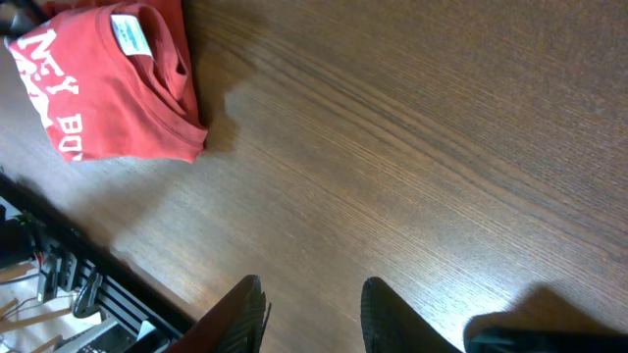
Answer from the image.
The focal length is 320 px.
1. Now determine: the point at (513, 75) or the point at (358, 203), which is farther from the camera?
the point at (358, 203)
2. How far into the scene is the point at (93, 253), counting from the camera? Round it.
about 0.45 meters
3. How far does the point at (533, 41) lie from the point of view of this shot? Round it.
about 0.24 meters
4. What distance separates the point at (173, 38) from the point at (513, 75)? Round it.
about 0.30 meters
